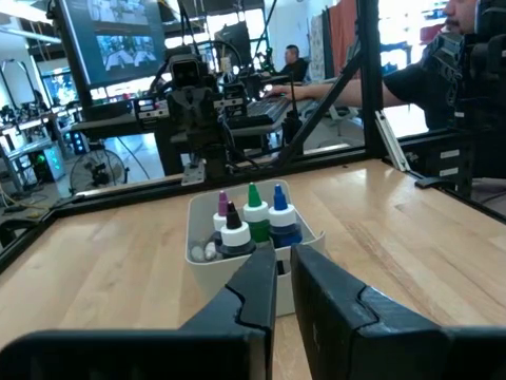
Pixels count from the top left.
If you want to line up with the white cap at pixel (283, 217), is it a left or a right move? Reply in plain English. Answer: The side of the gripper that the white cap at pixel (283, 217) is on is the right.
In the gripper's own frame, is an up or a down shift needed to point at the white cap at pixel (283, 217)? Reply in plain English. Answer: To aim directly at the white cap at pixel (283, 217), the end effector must shift, in its own frame, down.
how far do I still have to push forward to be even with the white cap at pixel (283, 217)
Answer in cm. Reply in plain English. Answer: Measured along the approach axis, the fingertips are short of the white cap at pixel (283, 217) by 20.9 cm.
